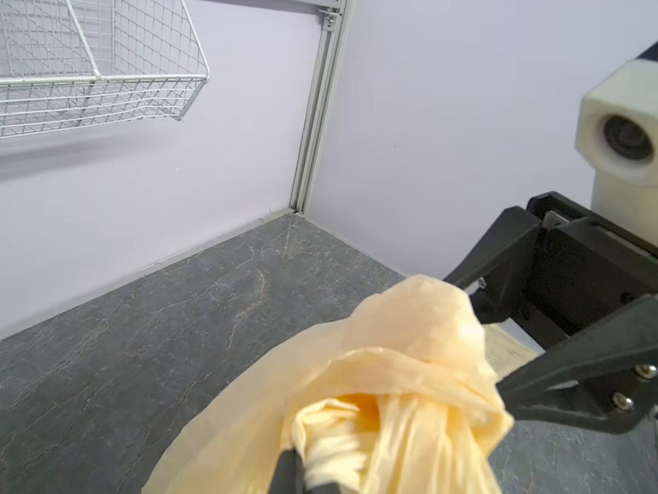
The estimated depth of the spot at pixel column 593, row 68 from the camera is 0.576 m.
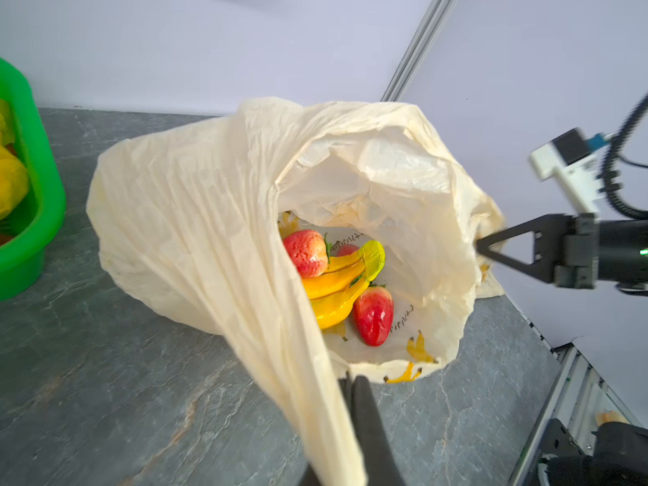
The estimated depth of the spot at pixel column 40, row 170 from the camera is 0.253 m.
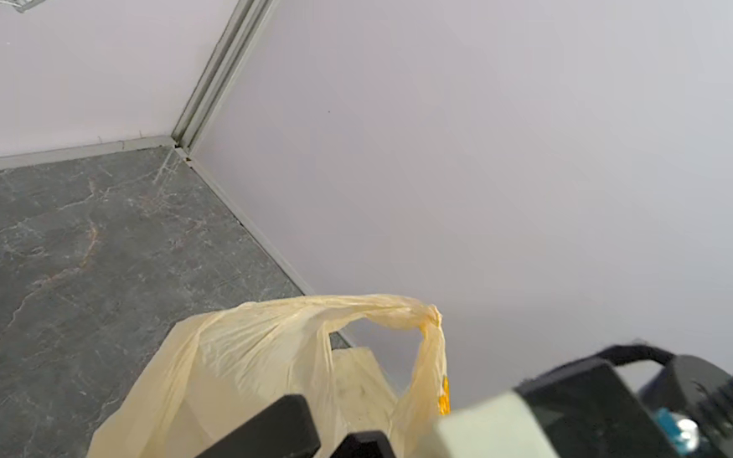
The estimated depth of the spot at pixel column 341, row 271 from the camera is 0.867 m.
